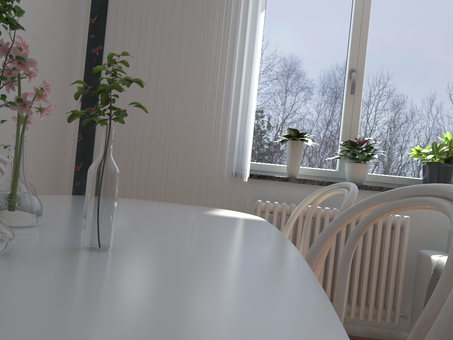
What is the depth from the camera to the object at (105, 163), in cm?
60.7
